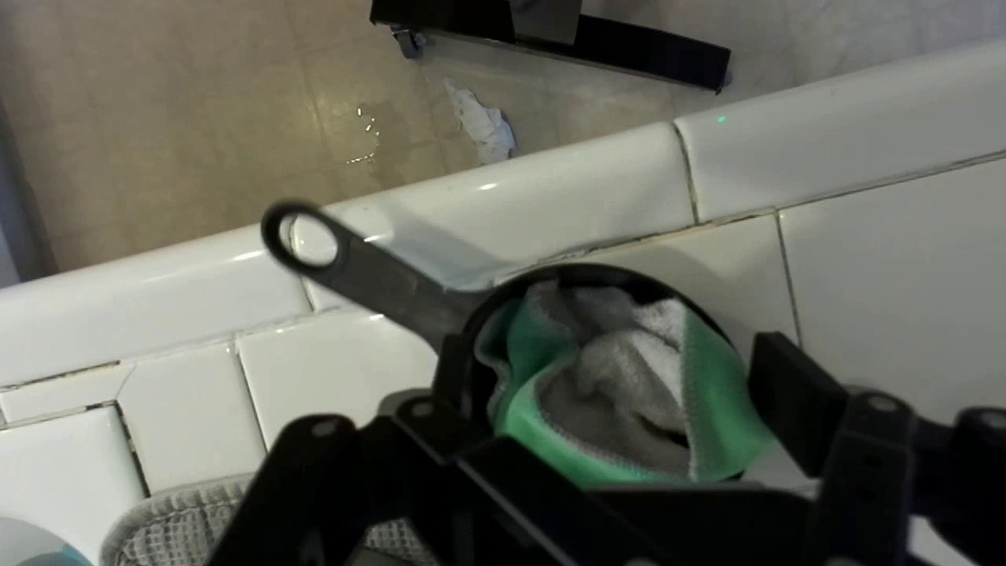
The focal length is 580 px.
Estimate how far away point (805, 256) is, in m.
0.22
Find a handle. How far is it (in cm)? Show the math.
Pixel: (365, 273)
Endpoints: (351, 299), (378, 247)
Apparent span = √((378 − 351)² + (299 − 247)²) = 59 px
True span ≈ 2.2 cm
Distance from the camera = focal length × true span ÷ apparent span = 580 × 2.2 ÷ 59 = 21.6 cm
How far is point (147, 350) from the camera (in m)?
0.24
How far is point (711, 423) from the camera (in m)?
0.17
